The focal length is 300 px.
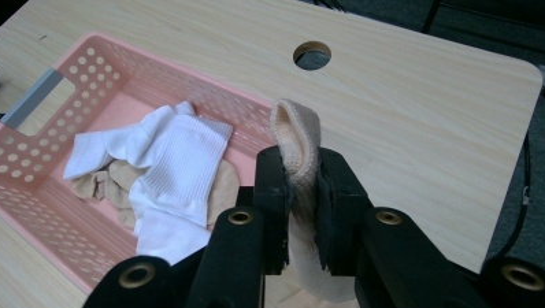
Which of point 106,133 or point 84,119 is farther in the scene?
point 84,119

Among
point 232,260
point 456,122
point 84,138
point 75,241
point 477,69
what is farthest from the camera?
point 84,138

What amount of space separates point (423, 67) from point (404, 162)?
0.13 metres

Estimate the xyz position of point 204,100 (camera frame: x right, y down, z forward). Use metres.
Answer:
(-0.078, -0.061, 0.341)

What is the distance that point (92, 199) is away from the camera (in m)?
0.35

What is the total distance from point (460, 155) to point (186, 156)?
0.954 ft

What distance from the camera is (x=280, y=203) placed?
0.08 metres

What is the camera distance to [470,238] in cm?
27.5

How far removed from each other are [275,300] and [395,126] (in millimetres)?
222

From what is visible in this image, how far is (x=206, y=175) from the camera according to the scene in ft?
1.05

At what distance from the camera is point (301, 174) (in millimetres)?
93

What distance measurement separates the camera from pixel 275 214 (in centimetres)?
7.7

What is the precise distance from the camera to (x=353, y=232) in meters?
0.08

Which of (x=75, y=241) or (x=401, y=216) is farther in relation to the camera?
(x=75, y=241)

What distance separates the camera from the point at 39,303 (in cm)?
31.6

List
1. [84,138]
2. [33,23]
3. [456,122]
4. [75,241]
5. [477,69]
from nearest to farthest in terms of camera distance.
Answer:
[75,241], [456,122], [477,69], [84,138], [33,23]

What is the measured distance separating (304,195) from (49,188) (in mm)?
400

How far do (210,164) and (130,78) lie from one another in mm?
199

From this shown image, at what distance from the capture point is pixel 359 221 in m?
0.07

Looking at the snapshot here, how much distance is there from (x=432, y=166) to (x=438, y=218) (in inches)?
2.13

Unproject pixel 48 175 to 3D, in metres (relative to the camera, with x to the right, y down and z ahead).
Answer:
(-0.285, 0.028, 0.374)

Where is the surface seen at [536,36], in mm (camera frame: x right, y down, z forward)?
(943, -422, 1064)

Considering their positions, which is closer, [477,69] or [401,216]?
[401,216]
